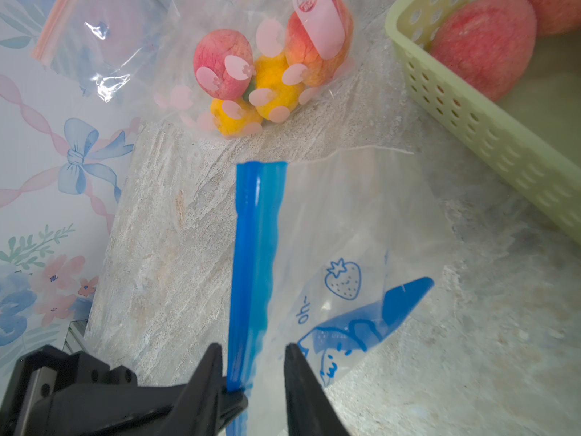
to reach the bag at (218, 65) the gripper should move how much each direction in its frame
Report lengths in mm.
Left: 37 mm, up: 105 mm and forward: 204 mm
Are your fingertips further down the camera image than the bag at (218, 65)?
Yes
